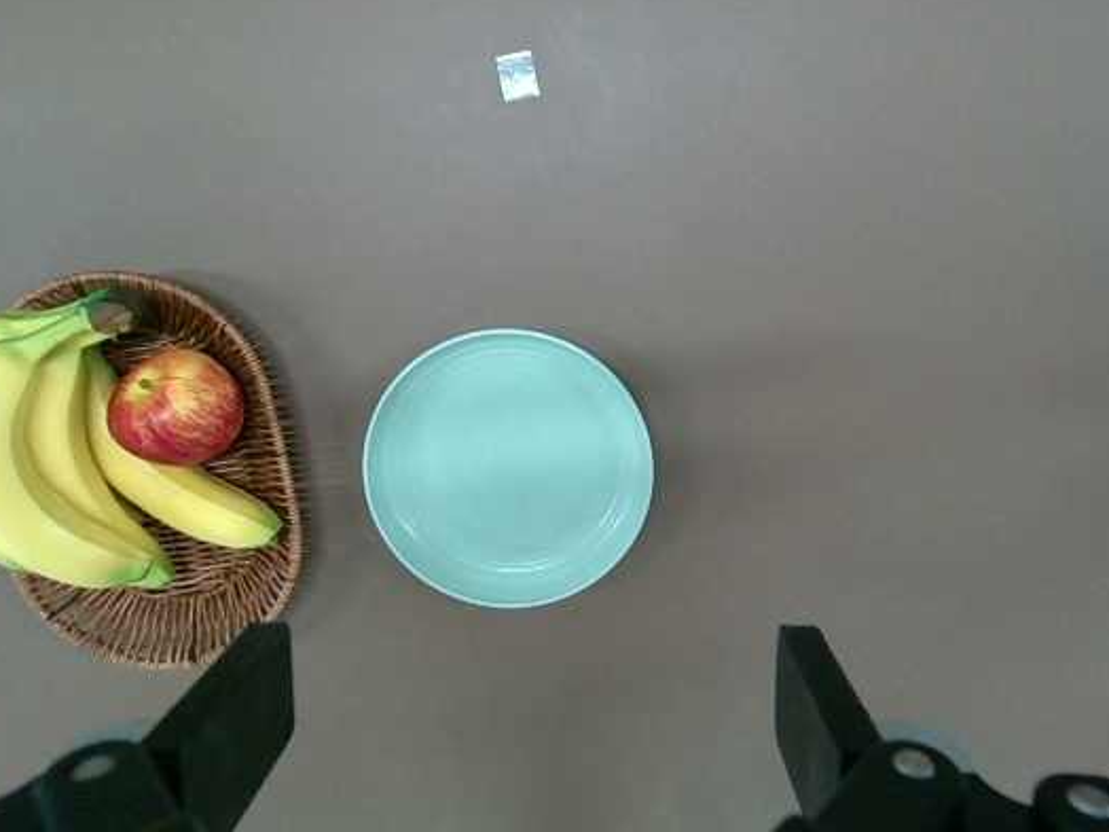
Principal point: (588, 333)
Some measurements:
how far is the red apple from the camera along each axis (x right, y down, z forward)? give three numbers in centimetres. -25.3, 4.7, 49.9
